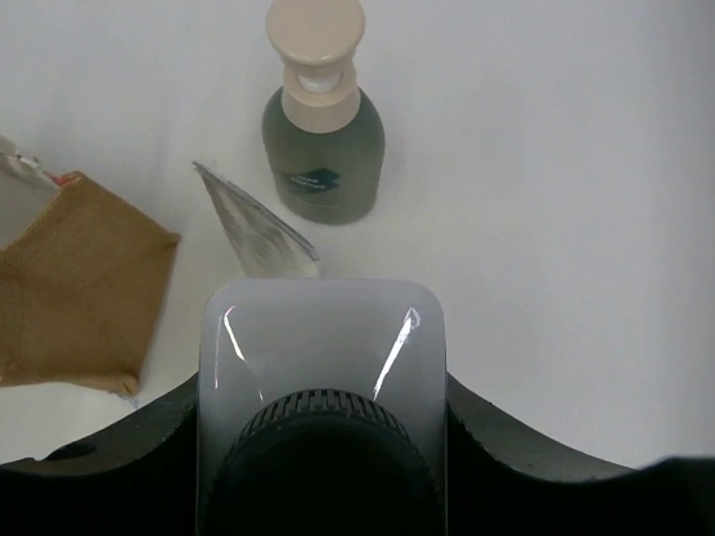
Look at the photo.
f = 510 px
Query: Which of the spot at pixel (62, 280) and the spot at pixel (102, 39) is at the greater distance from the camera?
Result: The spot at pixel (102, 39).
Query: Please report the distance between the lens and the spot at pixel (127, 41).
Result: 47.9 centimeters.
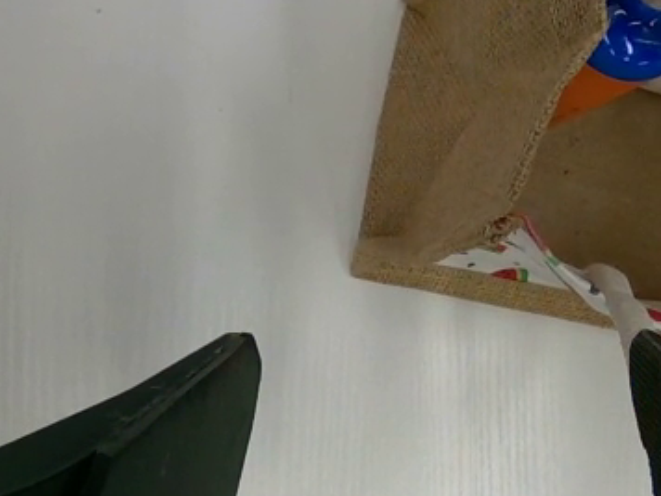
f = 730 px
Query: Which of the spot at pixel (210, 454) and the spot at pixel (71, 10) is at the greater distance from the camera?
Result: The spot at pixel (71, 10).
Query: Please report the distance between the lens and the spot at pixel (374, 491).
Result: 32.9 centimeters.
